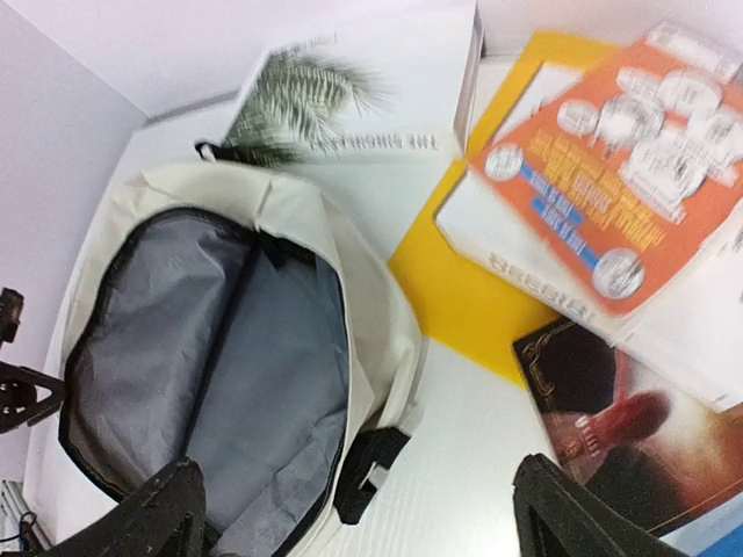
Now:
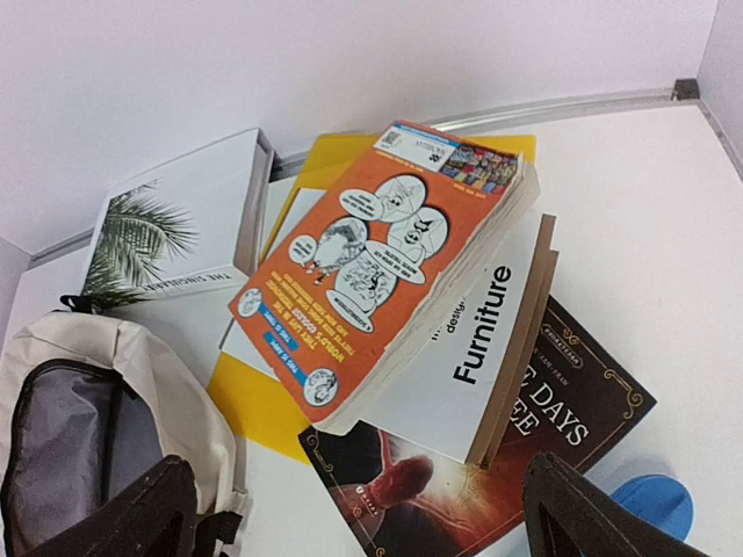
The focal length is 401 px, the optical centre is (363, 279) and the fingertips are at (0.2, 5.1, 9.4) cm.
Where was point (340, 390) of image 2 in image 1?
[647, 282]
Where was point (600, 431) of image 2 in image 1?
out of view
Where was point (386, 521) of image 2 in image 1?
[604, 465]
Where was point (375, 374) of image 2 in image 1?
[684, 271]
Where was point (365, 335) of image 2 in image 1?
[673, 226]
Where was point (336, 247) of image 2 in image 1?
[623, 125]
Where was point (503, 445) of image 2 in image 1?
out of view
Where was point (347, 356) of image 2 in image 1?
[652, 245]
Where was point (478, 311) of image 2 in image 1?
out of view
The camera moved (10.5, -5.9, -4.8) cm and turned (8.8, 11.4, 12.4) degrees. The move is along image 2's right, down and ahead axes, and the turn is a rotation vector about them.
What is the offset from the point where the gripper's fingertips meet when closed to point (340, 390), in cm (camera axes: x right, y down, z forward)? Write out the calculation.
In image 1: (647, 282)
Lens distortion: too large to triangulate
Depth by eye ≈ 21.4 cm
Right of the camera ≈ -1.2 cm
Down from the camera ≈ 6.1 cm
Offset = (right, down, depth) - fingertips = (-1.2, 6.1, 21.4) - (0.2, 5.1, 9.4) = (-1.4, 1.0, 12.0) cm
Between the fingers? no
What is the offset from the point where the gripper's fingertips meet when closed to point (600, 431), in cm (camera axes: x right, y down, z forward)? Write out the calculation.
In image 1: out of view, so can't triangulate
Depth by eye ≈ 20.0 cm
Right of the camera ≈ 14.3 cm
Down from the camera ≈ 9.1 cm
Offset = (right, down, depth) - fingertips = (14.3, 9.1, 20.0) - (0.2, 5.1, 9.4) = (14.1, 4.0, 10.6) cm
Between the fingers? no
